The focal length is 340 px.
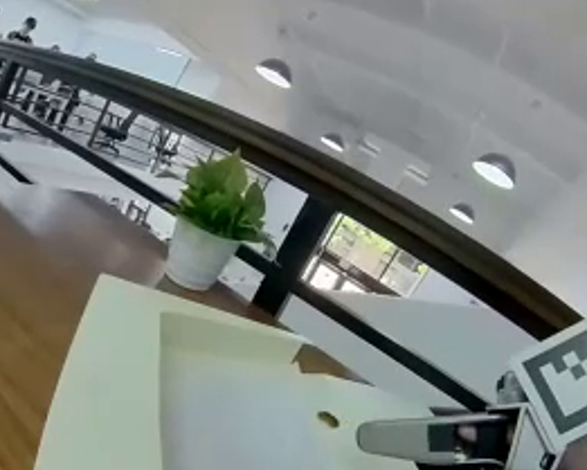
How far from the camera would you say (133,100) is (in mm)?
796

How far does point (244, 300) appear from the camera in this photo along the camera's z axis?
58.0cm

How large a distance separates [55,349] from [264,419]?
204mm

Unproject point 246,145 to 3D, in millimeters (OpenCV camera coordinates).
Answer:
(-90, -175, 679)

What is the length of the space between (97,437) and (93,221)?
1.773ft

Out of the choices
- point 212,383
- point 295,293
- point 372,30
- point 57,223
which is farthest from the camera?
point 372,30

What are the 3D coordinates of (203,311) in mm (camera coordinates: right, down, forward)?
(-92, 74, 334)

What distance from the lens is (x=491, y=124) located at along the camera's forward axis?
4037 mm

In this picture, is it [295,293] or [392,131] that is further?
[392,131]

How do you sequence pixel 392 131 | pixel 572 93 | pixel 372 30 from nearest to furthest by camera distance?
pixel 572 93
pixel 372 30
pixel 392 131

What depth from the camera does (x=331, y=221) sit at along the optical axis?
64.0 cm

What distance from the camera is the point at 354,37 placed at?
443.1 cm

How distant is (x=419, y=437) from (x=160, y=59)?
5.883 meters

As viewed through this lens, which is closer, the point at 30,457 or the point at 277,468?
the point at 30,457

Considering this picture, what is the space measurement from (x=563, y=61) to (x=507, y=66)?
24.26 inches

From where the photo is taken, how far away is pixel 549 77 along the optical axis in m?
2.938

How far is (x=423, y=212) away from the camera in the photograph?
1.810 feet

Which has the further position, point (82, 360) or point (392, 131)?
point (392, 131)

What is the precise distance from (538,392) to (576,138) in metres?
4.406

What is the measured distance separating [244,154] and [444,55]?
158.66 inches

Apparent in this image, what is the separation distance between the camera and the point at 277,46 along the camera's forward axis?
5267mm

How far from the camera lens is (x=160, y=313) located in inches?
11.28

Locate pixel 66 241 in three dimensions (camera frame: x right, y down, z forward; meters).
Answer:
(-0.330, -0.006, 0.465)
